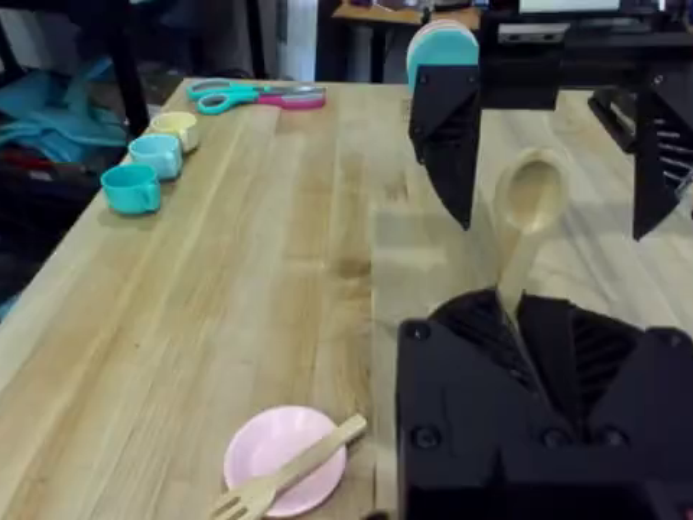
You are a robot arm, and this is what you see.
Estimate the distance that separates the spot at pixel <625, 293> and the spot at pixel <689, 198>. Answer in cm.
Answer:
23.6 cm.
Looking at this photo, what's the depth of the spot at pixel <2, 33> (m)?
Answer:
2.374 m.
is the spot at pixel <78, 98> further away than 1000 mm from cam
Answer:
Yes.
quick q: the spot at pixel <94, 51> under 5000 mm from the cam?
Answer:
Yes.
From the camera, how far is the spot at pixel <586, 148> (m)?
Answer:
0.729 m.
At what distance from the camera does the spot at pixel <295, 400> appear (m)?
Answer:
0.399 m.
